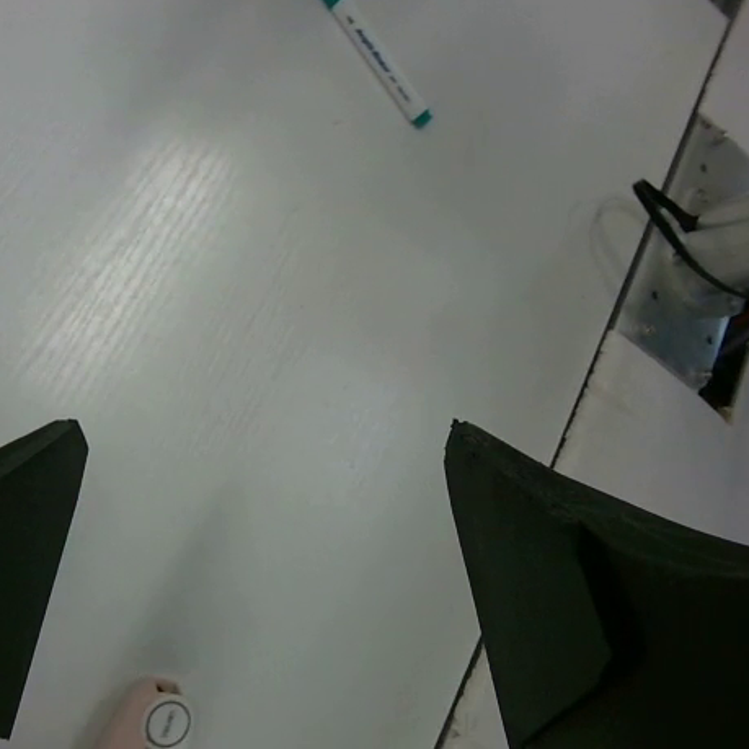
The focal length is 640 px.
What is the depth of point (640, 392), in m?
0.45
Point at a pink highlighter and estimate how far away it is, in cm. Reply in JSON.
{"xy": [152, 717], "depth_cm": 29.6}
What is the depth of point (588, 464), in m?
0.42
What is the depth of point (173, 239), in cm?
34.9
